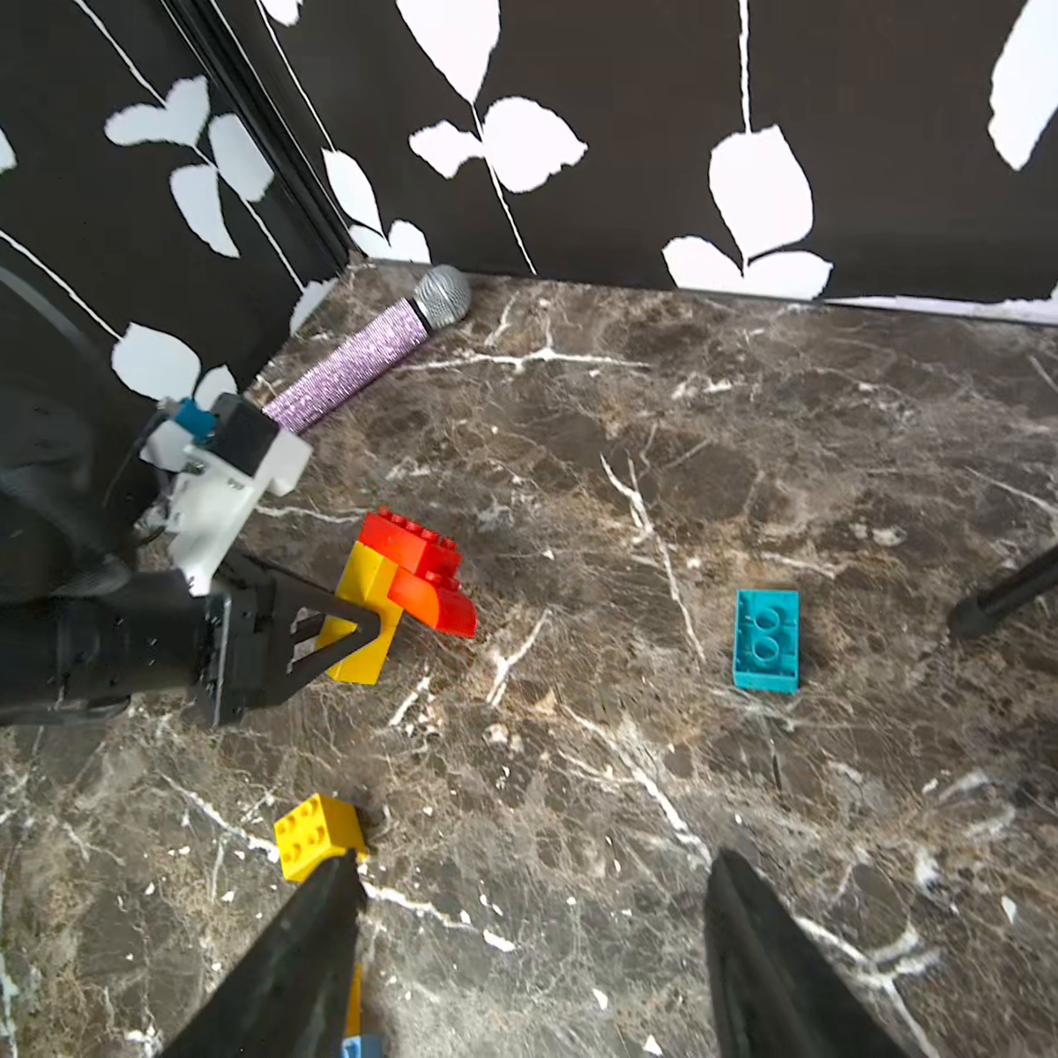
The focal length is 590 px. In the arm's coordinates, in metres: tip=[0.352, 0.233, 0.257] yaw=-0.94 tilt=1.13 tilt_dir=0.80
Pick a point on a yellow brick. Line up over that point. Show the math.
Yellow brick: pixel (319, 828)
Going straight down, the gripper lands at: (692, 973)
Error right in the image: about -0.192 m
Error up in the image: about 0.064 m
Image right, in the arm's axes = (cos(yaw), sin(yaw)) = (cos(-0.94), sin(-0.94)) = (0.590, -0.808)
Image up, in the arm's axes = (-sin(yaw), cos(yaw)) = (0.808, 0.590)
Move = error right * image right + error up * image up = -0.192 * (0.590, -0.808) + 0.064 * (0.808, 0.590) = (-0.062, 0.193) m
Target = tip + move = (0.352, 0.233) + (-0.062, 0.193) = (0.290, 0.426) m
Distance to move = sqrt((-0.062)^2 + 0.193^2) = 0.203 m
Lined up already (within 0.02 m)? 0.203 >= 0.02, so no
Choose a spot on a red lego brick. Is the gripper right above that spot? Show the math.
Red lego brick: pixel (431, 597)
Going straight down, the gripper lands at: (692, 973)
Error right in the image: about -0.111 m
Error up in the image: about 0.164 m
Image right, in the arm's axes = (cos(yaw), sin(yaw)) = (cos(-0.94), sin(-0.94)) = (0.590, -0.808)
Image up, in the arm's axes = (-sin(yaw), cos(yaw)) = (0.808, 0.590)
Move = error right * image right + error up * image up = -0.111 * (0.590, -0.808) + 0.164 * (0.808, 0.590) = (0.067, 0.186) m
Target = tip + move = (0.352, 0.233) + (0.067, 0.186) = (0.419, 0.419) m
Distance to move = sqrt(0.067^2 + 0.186^2) = 0.198 m
Lined up (within 0.02 m)? 0.198 >= 0.02, so no
